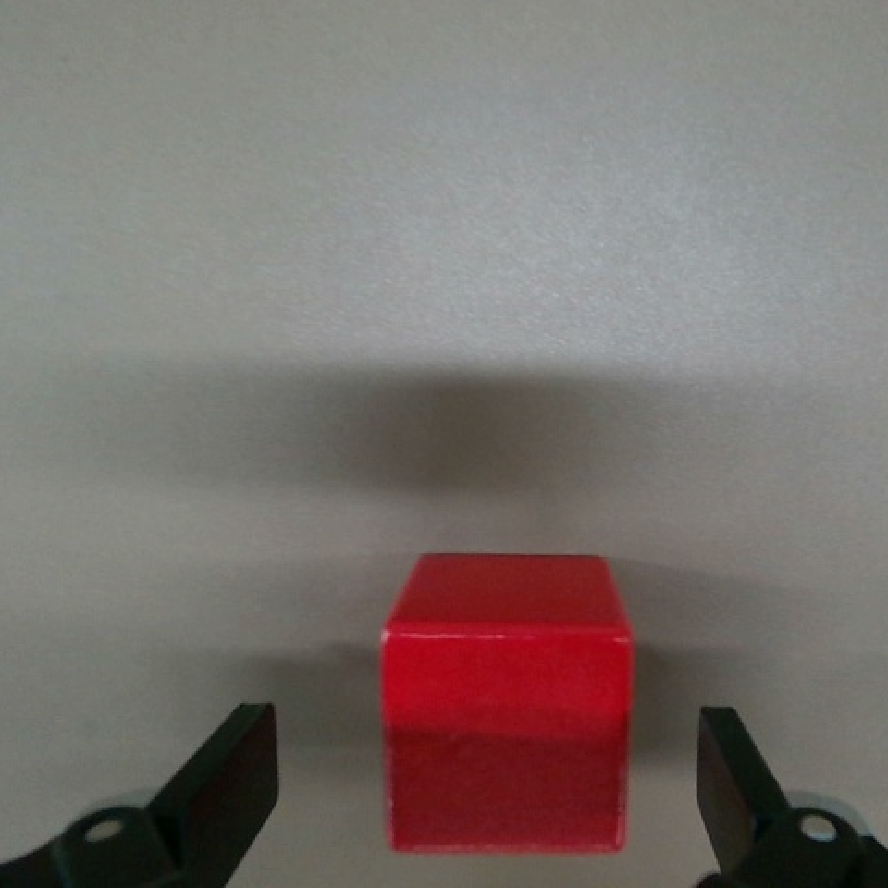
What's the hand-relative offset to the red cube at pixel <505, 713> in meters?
0.00 to the right, 0.01 up, 0.02 back
